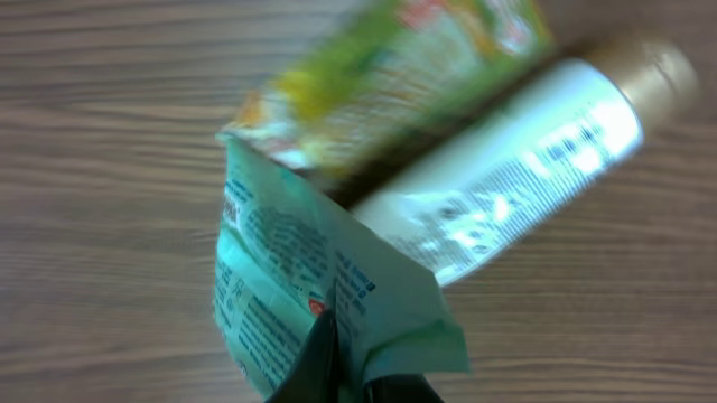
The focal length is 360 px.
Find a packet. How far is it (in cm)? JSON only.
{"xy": [421, 56], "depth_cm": 16.7}
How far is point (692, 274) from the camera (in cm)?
22.1
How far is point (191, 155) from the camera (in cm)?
20.5
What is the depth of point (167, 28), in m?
0.183
